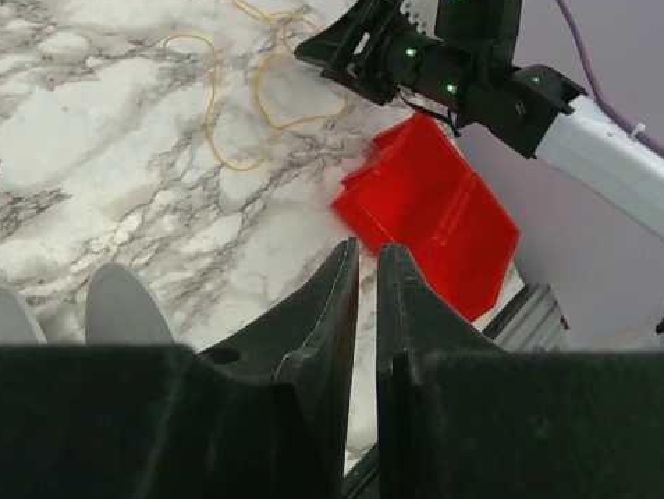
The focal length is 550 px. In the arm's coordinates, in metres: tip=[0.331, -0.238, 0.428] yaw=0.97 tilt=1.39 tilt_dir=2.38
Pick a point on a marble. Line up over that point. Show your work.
Marble: pixel (81, 166)
Going straight down, the gripper lands at: (41, 383)
Gap right in the image ~ -0.015 m, after correcting for the viewing angle (in raw pixels, the point is right of the landing spot)
Gap up in the image ~ 0.185 m
Image right, in the arm's axes = (cos(yaw), sin(yaw)) = (cos(0.97), sin(0.97)) = (0.565, 0.825)
Image up, in the arm's axes = (-sin(yaw), cos(yaw)) = (-0.825, 0.565)
Move = gap right * image right + gap up * image up = -0.015 * (0.565, 0.825) + 0.185 * (-0.825, 0.565) = (-0.161, 0.092) m
New position = tip + move = (0.331, -0.238) + (-0.161, 0.092) = (0.170, -0.146) m
Distance to move = sqrt((-0.161)**2 + 0.092**2) = 0.185 m
Lined up to begin with (within 0.02 m)? 0.185 >= 0.02, so no
